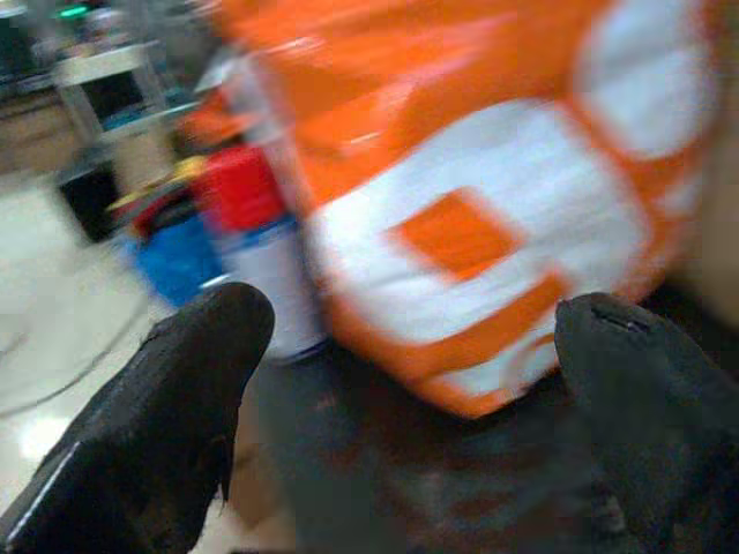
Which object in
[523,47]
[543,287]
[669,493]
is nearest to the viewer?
[669,493]

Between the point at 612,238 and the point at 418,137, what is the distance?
0.510 feet

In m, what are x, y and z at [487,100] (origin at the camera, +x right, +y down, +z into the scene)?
(0.058, -0.090, 0.240)

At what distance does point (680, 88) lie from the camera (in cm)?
27.7

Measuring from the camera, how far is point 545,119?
252mm

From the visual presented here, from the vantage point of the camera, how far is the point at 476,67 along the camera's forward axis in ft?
0.761

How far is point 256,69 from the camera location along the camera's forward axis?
0.867 ft

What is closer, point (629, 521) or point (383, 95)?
point (629, 521)

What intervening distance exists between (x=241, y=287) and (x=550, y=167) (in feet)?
0.727

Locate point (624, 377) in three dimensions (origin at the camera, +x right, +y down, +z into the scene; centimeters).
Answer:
(3.9, 1.6, 7.4)

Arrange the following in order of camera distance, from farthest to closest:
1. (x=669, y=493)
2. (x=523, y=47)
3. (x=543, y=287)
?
(x=543, y=287) → (x=523, y=47) → (x=669, y=493)

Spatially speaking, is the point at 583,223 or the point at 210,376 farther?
the point at 583,223

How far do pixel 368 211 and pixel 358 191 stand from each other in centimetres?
1.4

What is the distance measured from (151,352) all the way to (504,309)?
0.261 metres

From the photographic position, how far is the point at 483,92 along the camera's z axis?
0.782 feet

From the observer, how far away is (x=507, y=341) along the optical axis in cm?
31.9

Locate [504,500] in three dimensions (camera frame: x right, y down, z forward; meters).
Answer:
(0.084, 0.144, 0.305)

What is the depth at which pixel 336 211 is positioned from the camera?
29.7cm

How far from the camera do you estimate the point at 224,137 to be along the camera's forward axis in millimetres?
324

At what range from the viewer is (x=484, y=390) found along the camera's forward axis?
0.339 m

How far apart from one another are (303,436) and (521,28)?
31.6 cm

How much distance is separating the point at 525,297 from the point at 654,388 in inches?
9.54
